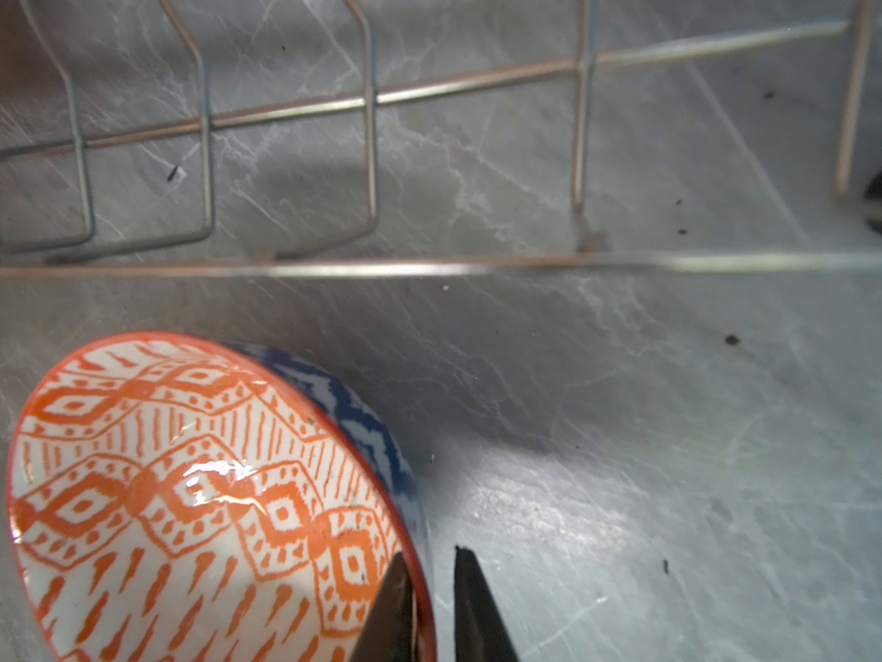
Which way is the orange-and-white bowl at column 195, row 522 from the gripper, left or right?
left
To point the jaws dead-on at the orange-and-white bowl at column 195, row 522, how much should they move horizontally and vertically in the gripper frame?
left by 3.1 in, down by 1.0 in
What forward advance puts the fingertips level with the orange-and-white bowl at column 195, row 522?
1.4 in
